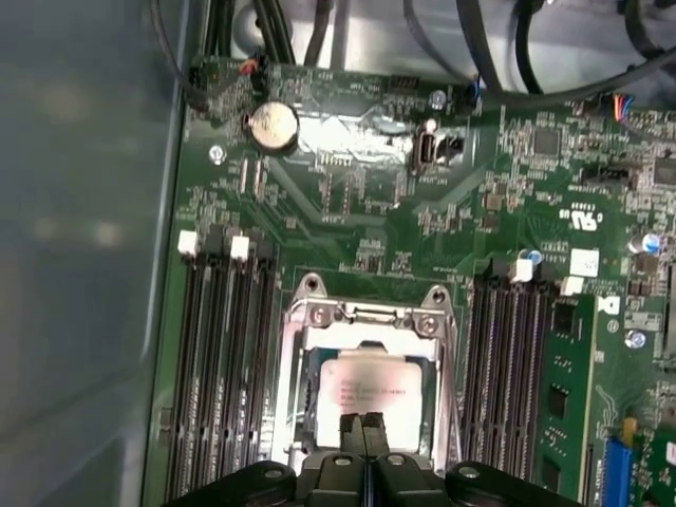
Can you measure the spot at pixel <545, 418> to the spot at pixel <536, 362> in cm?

2.3 cm.

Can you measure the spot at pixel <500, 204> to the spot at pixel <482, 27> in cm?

7.5 cm.

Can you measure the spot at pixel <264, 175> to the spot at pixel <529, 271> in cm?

11.9 cm.

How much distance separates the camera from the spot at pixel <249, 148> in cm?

18.4 cm.

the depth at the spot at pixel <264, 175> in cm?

18.4 cm.

